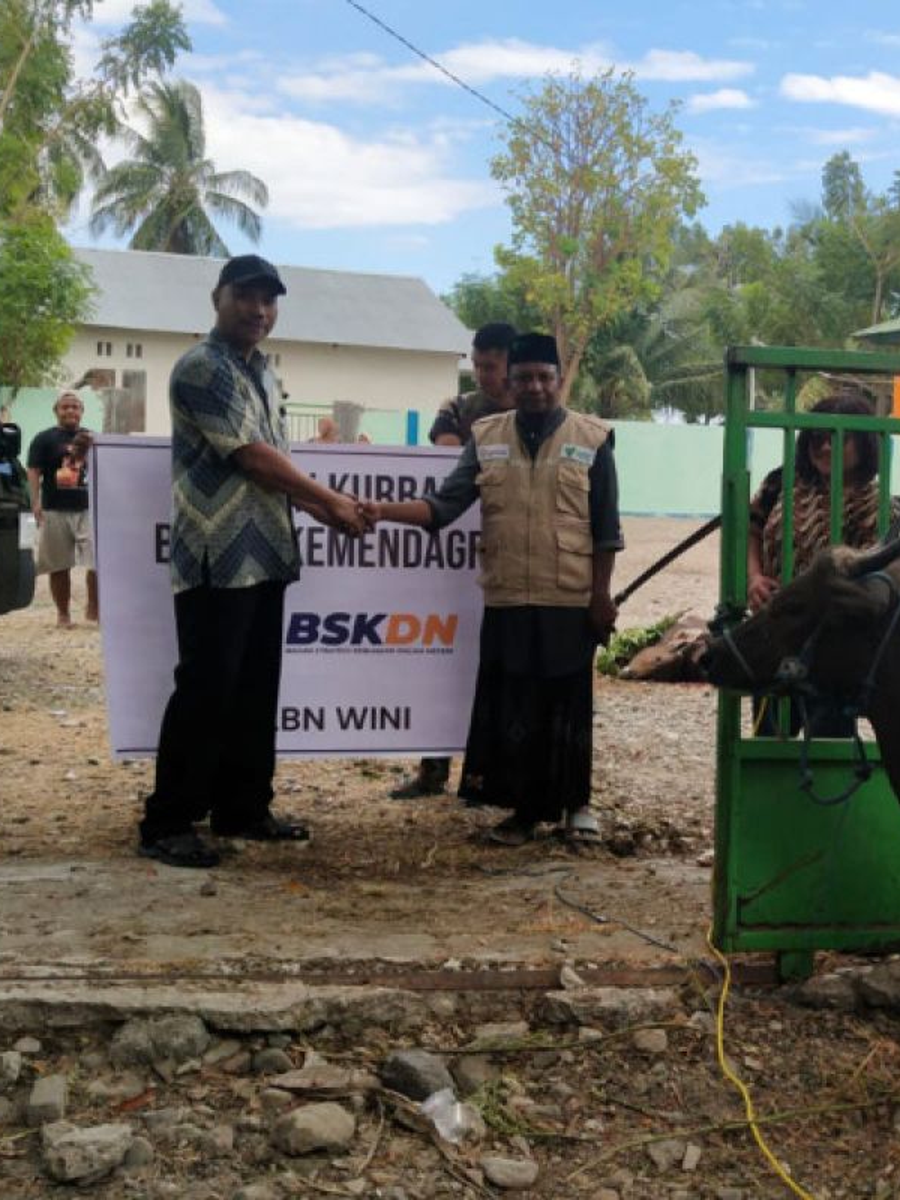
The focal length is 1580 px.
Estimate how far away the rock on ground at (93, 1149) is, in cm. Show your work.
Edge pixels: (40, 1145), (133, 1145)
Physical span ≈ 21.0 cm
Span in pixels = 133 − 40 = 93 px
Distance from the camera = focal length × physical span ÷ span in pixels = 1580 × 21.0 ÷ 93 = 356.8 cm
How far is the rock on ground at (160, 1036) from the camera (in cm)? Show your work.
Edge pixels: (109, 1042), (211, 1039)
Physical span ≈ 26.3 cm
Span in pixels = √((211 − 109)² + (1042 − 1039)²) = 102 px
Distance from the camera = focal length × physical span ÷ span in pixels = 1580 × 26.3 ÷ 102 = 407.4 cm
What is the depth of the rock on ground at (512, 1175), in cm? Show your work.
Edge pixels: (478, 1164), (539, 1173)
Physical span ≈ 14.1 cm
Span in pixels = √((539 − 478)² + (1173 − 1164)²) = 62 px
Distance from the camera = focal length × physical span ÷ span in pixels = 1580 × 14.1 ÷ 62 = 359.3 cm
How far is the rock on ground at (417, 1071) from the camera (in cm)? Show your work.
Edge pixels: (379, 1075), (452, 1075)
Physical span ≈ 18.4 cm
Span in pixels = 452 − 379 = 73 px
Distance from the camera = focal length × physical span ÷ span in pixels = 1580 × 18.4 ÷ 73 = 398.2 cm
